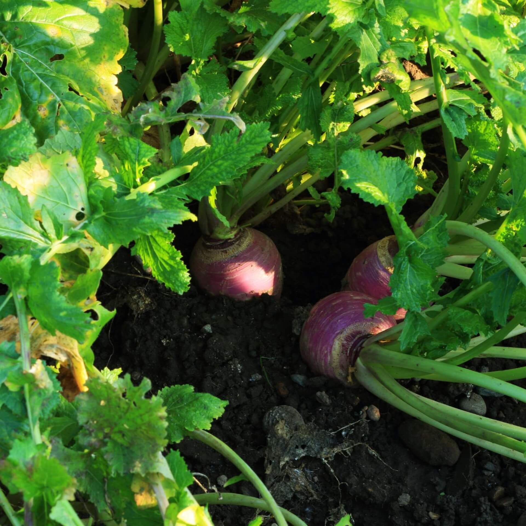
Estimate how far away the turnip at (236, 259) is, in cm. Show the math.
Edge pixels: (189, 264), (281, 264)
Real span: about 7.8 cm
Apparent span = 281 - 189 = 92 px
Focal length: about 1820 px
Depth = focal length * real span / apparent span = 1820 * 7.8 / 92 = 154.3 cm
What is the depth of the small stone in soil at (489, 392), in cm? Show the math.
Edge pixels: (475, 387), (503, 395)
Real span: about 2.4 cm
Apparent span = sqrt((503 - 475)^2 + (395 - 387)^2) = 29 px
Depth = focal length * real span / apparent span = 1820 * 2.4 / 29 = 150.6 cm
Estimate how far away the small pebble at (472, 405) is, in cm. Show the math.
Edge pixels: (459, 401), (486, 410)
Real span: about 2.3 cm
Apparent span = sqrt((486 - 459)^2 + (410 - 401)^2) = 28 px
Depth = focal length * real span / apparent span = 1820 * 2.3 / 28 = 149.5 cm
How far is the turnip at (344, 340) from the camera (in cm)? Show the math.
Edge pixels: (368, 296), (313, 371)
Real span: about 7.6 cm
Apparent span = sqrt((368 - 313)^2 + (371 - 296)^2) = 93 px
Depth = focal length * real span / apparent span = 1820 * 7.6 / 93 = 148.7 cm
